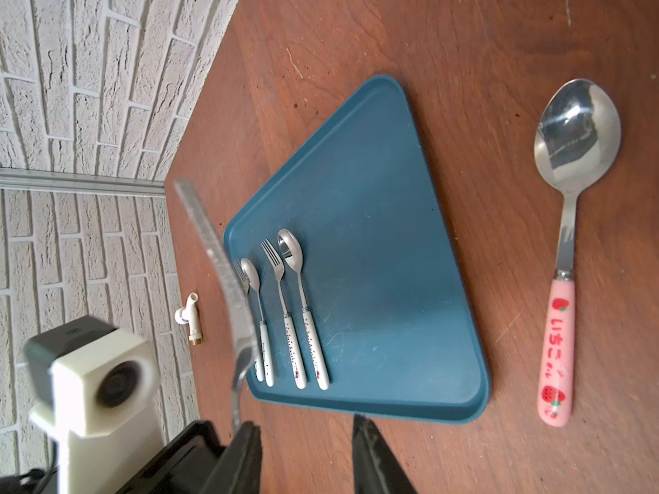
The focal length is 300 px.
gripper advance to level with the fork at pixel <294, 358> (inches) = 8.9
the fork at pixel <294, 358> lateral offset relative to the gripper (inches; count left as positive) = 0.8
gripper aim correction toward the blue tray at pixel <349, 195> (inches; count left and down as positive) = (-1.4, -0.5)
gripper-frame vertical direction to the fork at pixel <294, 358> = down
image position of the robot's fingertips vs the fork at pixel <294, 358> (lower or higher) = lower
